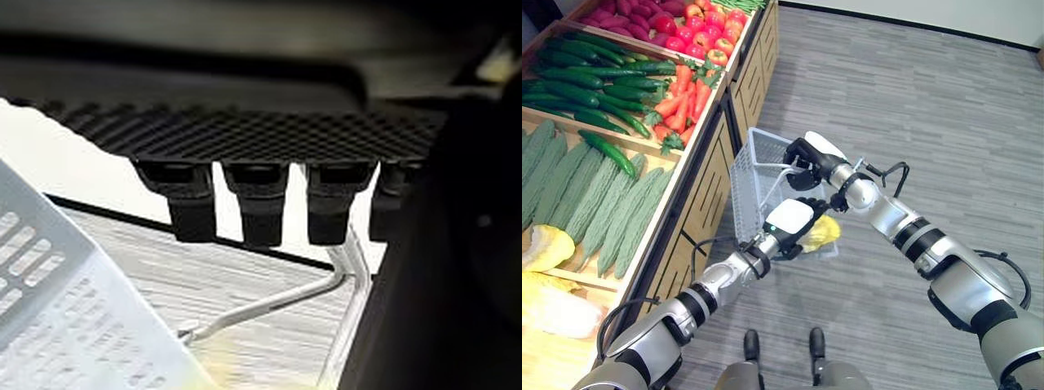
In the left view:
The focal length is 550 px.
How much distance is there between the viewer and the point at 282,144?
0.08 m

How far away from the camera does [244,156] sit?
0.09m

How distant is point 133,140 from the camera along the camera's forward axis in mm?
85

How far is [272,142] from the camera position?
8.1 centimetres

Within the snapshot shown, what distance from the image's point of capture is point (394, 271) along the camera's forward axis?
2.53 inches

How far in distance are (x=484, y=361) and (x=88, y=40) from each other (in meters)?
0.05

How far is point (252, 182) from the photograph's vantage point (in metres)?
0.13

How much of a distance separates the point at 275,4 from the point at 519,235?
3.1 cm

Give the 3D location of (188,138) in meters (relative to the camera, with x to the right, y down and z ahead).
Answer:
(-0.010, -0.008, 0.082)

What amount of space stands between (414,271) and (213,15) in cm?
3.3

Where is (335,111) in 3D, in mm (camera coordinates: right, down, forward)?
(9, -9, 66)

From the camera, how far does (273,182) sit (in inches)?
4.95

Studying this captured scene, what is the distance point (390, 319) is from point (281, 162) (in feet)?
0.13

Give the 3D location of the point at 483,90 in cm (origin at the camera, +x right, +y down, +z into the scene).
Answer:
(2.3, -1.0, 5.8)

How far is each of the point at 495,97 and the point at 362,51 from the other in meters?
0.01

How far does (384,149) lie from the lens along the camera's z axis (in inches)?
2.98

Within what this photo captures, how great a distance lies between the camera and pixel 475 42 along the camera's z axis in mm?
56
